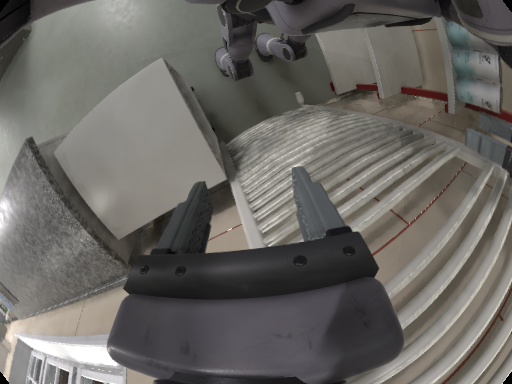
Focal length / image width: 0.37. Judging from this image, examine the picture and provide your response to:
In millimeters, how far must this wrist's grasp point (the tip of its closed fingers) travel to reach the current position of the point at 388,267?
330

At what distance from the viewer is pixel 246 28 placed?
1.753 feet

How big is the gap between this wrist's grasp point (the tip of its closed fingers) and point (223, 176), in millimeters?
436

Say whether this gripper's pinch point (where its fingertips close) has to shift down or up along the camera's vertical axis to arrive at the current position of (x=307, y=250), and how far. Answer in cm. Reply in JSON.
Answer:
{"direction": "down", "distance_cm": 2.3}

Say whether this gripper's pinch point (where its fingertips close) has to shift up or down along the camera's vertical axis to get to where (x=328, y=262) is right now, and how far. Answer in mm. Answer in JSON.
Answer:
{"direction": "down", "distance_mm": 26}

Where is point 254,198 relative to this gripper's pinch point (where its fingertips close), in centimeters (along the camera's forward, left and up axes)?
(34.5, -0.1, -2.0)

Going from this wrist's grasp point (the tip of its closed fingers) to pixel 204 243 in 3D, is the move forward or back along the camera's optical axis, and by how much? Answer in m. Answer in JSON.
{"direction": "back", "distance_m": 0.034}

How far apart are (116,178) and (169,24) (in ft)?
3.88

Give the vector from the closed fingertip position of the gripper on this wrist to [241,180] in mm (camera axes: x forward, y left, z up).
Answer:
(458, 43, 35)

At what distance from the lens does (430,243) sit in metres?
0.17

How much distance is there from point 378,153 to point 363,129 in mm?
171

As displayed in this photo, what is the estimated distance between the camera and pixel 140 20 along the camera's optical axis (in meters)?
0.75

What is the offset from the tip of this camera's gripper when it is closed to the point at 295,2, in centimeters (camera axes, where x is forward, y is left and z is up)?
(2.8, -6.6, 29.1)

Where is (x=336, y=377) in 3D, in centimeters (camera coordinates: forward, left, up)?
(2.6, -1.9, -4.4)

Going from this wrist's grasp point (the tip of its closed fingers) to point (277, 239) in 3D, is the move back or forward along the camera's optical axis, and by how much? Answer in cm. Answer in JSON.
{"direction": "forward", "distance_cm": 19.2}

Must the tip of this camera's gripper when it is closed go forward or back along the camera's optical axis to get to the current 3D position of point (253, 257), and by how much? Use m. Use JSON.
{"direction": "back", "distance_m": 0.090}

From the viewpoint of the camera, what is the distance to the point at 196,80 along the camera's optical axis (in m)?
1.10

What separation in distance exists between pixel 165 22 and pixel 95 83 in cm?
67.4

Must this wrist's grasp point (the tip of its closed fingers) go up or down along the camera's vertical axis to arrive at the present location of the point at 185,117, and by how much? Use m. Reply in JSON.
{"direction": "up", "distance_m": 0.203}

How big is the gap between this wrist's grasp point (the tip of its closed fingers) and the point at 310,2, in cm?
28.9
